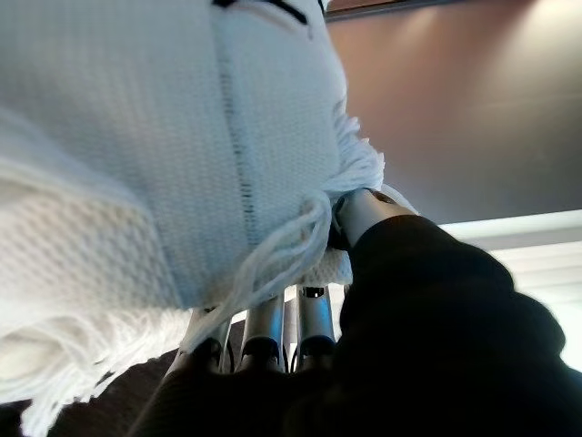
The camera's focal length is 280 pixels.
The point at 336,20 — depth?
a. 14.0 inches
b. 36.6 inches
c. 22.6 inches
b
